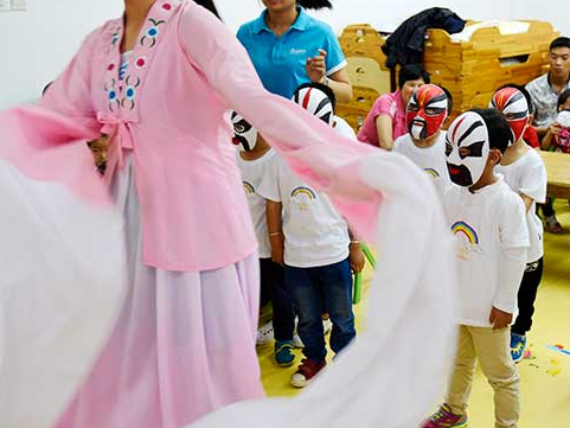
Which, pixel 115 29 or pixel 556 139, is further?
pixel 556 139

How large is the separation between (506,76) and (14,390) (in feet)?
17.5

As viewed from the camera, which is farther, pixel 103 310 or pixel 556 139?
pixel 556 139

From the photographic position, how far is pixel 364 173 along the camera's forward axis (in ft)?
3.34

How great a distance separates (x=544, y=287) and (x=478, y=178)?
1891mm

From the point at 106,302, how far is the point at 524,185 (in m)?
2.17

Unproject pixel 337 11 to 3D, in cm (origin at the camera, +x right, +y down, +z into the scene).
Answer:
(47, -182, 633)

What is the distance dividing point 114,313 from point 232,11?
15.1 ft

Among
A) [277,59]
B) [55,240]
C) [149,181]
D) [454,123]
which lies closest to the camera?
[55,240]

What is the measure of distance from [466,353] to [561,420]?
21.8 inches

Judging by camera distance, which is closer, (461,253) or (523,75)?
(461,253)

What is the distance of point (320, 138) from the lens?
3.64ft

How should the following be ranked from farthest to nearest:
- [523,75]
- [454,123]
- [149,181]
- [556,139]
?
[523,75] → [556,139] → [454,123] → [149,181]

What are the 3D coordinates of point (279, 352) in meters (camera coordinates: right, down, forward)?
(-0.02, 0.62, 3.34)

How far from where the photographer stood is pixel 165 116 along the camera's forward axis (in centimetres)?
135

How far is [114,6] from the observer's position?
4.96 m

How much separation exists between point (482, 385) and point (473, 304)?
833 mm

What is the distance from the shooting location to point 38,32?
15.1 ft

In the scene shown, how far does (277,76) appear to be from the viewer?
3149 millimetres

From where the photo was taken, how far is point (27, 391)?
1156mm

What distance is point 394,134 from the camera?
3829mm

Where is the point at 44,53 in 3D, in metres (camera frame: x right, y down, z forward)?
(-1.51, -1.02, 4.67)

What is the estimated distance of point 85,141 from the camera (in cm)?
138
